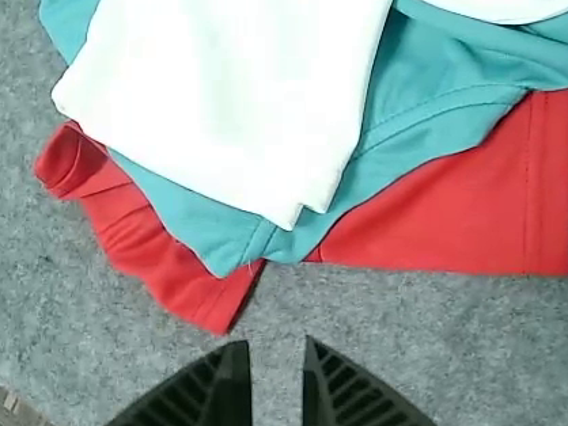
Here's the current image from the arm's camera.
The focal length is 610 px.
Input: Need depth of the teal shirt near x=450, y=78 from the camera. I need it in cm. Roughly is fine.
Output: About 26 centimetres
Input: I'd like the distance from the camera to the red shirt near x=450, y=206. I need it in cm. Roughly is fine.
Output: About 27 centimetres
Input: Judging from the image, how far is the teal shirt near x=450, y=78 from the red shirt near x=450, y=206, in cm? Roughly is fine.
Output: About 5 centimetres
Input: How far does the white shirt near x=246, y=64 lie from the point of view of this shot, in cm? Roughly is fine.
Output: About 27 centimetres
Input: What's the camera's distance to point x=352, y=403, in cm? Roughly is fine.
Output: About 11 centimetres
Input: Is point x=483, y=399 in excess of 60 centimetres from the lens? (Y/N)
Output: N
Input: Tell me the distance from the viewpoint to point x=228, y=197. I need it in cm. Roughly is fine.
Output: About 26 centimetres
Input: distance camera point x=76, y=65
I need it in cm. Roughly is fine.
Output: About 28 centimetres
